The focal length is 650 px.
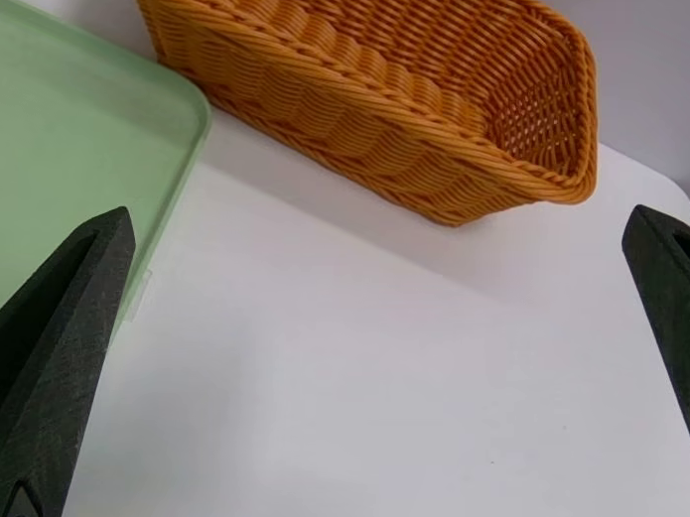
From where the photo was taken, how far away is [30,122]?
33.0 centimetres

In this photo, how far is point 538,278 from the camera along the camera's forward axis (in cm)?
43.3

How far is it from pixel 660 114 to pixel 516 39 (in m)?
0.154

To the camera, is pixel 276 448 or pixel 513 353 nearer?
pixel 276 448

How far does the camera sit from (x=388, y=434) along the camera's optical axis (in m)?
0.322

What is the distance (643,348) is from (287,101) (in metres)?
0.286

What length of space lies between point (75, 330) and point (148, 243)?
9.48 inches

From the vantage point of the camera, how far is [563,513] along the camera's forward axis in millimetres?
339

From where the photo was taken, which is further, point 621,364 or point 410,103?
point 621,364

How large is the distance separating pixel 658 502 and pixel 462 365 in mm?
136

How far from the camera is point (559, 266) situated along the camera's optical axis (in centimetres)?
44.9

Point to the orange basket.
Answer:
(376, 64)

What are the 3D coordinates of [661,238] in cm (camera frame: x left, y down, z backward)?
(-5.2, -0.3, -10.7)

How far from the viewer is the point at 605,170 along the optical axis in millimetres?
543

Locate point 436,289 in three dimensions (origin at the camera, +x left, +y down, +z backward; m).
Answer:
(-0.054, 0.018, -0.389)

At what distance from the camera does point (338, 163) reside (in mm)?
399

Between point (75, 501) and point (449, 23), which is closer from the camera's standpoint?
point (75, 501)

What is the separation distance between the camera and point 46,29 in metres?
0.364
